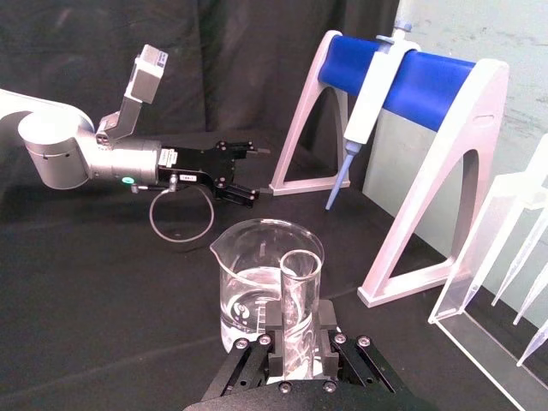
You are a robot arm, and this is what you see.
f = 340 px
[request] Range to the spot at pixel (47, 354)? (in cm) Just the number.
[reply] 31.9
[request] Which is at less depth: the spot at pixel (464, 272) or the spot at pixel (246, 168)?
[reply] spot at pixel (464, 272)
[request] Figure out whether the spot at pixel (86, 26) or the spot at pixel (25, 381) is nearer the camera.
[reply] spot at pixel (25, 381)
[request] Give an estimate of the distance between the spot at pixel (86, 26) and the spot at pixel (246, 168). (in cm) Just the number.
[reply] 42.4
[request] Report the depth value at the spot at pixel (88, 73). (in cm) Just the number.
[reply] 71.3
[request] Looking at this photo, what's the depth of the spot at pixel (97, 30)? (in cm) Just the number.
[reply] 67.7
